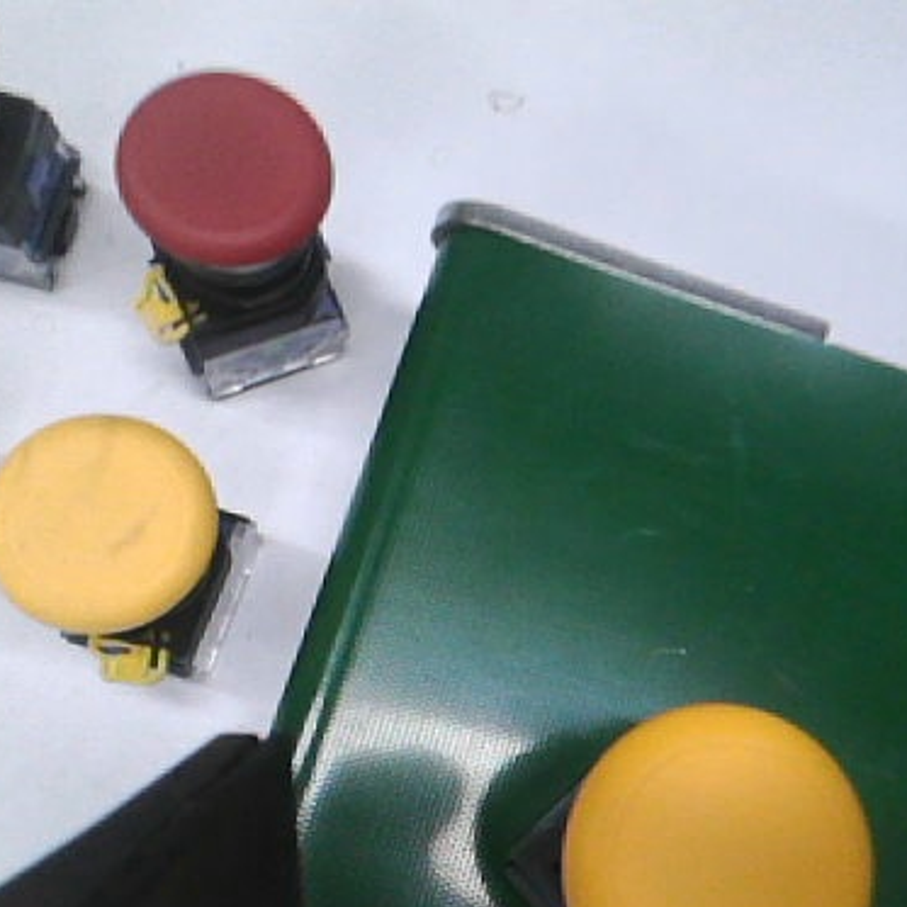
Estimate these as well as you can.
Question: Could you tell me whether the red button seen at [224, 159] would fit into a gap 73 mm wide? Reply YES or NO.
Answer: YES

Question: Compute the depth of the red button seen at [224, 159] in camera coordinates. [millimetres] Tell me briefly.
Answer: Looks like 221 mm.

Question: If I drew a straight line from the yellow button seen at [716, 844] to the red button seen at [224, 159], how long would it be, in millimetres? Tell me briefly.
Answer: About 154 mm apart.

